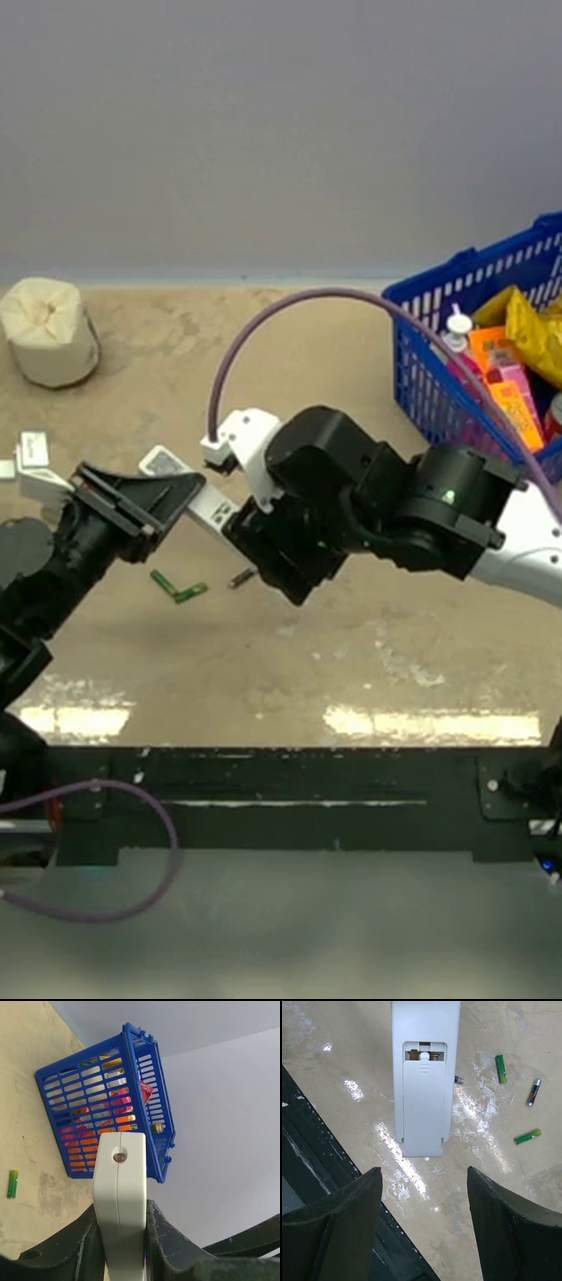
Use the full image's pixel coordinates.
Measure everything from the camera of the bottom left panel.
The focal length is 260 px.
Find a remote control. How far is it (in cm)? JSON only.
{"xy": [119, 1201], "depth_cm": 9.4}
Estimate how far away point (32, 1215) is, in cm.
43.2
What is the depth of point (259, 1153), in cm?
77.8
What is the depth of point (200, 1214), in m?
0.794
